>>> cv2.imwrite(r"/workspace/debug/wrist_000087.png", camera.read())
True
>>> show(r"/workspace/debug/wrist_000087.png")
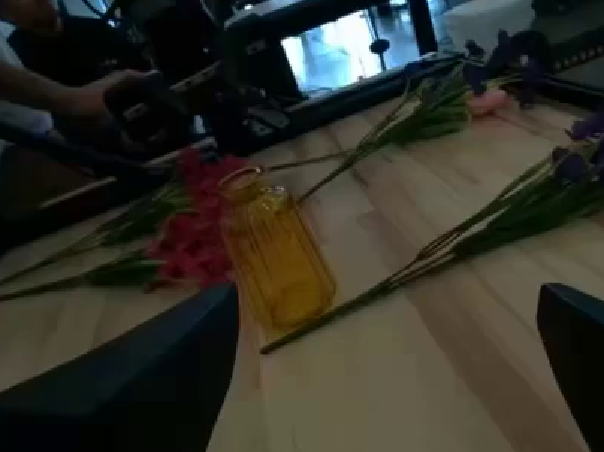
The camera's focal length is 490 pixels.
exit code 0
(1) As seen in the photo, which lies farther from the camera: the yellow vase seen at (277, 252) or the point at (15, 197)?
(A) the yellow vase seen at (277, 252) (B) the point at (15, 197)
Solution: B
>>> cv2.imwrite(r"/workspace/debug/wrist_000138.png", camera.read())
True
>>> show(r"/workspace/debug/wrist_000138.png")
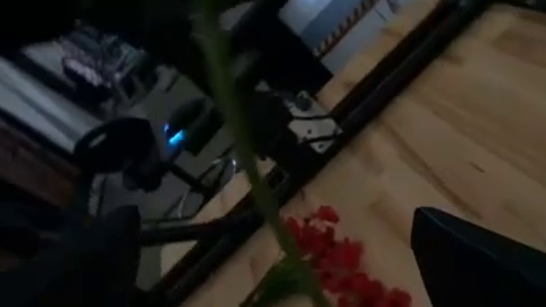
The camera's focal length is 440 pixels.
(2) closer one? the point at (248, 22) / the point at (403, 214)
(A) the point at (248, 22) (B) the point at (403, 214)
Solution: B
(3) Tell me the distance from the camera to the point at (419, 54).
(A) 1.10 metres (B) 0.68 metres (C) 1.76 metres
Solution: B
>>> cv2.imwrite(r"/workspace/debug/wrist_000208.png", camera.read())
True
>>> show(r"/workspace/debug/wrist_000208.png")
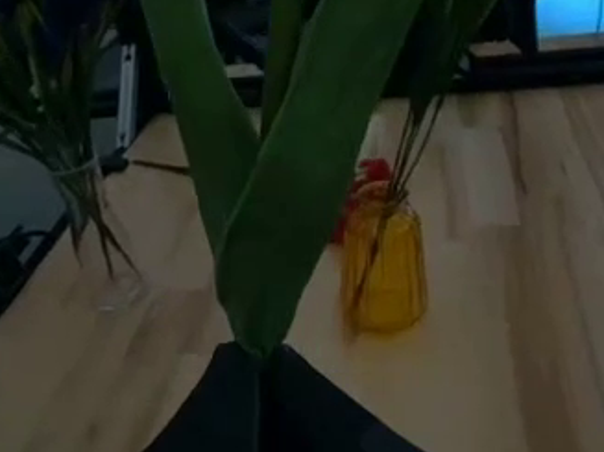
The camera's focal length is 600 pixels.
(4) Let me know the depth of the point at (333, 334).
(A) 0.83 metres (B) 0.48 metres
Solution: B
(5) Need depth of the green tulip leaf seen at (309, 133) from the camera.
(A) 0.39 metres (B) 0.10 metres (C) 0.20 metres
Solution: B
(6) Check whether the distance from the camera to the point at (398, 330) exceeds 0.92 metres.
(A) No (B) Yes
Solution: A
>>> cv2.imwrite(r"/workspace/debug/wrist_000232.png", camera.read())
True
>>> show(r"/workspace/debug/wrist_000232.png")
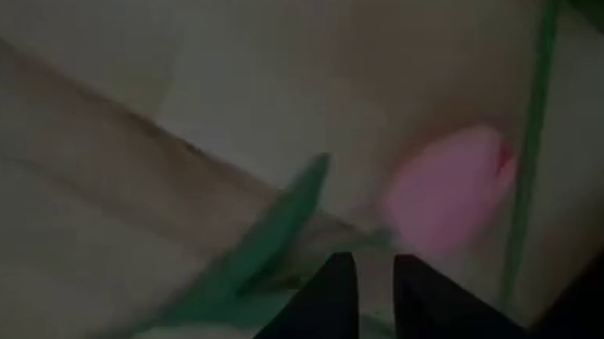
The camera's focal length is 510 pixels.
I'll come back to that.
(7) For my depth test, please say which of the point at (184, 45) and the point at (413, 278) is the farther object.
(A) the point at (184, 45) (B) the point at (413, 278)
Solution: A
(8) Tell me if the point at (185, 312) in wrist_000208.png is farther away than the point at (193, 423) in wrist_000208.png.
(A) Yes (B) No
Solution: A
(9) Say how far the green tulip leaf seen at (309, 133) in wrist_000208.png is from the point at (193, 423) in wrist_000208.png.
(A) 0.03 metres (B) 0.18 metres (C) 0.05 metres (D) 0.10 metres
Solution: C
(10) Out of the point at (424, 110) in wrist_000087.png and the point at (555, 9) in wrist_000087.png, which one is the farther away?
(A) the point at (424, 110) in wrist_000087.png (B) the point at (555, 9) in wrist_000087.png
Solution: B
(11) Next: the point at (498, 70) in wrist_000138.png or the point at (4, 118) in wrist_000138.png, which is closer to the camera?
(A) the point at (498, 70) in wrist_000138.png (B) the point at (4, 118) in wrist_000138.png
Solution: A
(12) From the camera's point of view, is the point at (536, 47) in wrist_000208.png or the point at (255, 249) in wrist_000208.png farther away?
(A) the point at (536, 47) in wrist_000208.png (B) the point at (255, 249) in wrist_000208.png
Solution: A
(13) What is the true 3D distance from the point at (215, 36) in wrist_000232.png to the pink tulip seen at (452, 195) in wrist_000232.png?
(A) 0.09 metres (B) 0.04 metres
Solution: A
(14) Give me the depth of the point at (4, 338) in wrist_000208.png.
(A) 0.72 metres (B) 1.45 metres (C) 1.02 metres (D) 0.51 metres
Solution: D
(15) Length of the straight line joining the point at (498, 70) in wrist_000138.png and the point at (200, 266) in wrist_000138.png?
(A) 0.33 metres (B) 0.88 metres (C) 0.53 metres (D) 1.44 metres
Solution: C
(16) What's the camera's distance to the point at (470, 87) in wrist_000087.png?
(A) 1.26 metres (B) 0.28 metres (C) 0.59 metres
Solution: C
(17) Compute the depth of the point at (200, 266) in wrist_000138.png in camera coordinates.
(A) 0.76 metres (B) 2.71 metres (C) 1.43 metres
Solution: A
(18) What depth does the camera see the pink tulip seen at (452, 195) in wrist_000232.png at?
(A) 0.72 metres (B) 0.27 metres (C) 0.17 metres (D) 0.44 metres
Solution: C
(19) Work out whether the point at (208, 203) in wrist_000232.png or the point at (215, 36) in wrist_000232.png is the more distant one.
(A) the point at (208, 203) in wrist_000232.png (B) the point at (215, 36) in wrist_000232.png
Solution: A
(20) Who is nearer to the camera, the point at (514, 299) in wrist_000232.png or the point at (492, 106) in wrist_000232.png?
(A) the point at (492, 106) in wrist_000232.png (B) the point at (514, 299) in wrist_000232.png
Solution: A
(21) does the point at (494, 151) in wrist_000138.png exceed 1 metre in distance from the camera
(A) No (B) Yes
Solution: A
